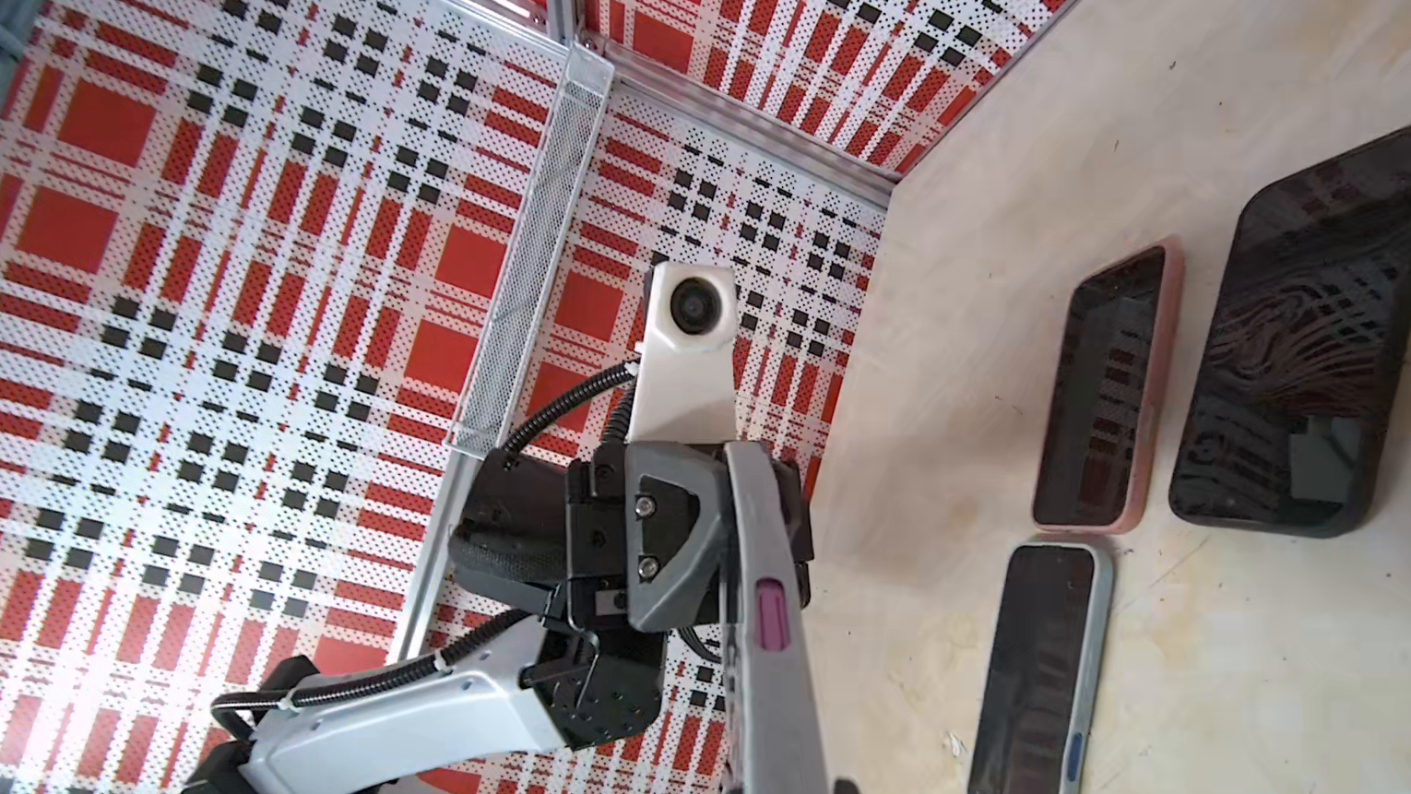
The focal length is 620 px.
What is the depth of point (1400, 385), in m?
0.22
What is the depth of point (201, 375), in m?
0.68
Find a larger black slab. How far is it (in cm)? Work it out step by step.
Location: (1303, 336)
Opposite edges: (1262, 531), (1351, 150)
Span in the image = √((1351 − 1262)² + (531 − 150)²) = 391 px
True span ≈ 15.0 cm
Distance from the camera = focal length × true span ÷ span in the image = 620 × 15.0 ÷ 391 = 23.8 cm
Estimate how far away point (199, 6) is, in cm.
68.6
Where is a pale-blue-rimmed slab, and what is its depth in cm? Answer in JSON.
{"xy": [1038, 700], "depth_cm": 32.6}
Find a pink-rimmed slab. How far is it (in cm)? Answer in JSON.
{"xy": [1108, 384], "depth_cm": 34.1}
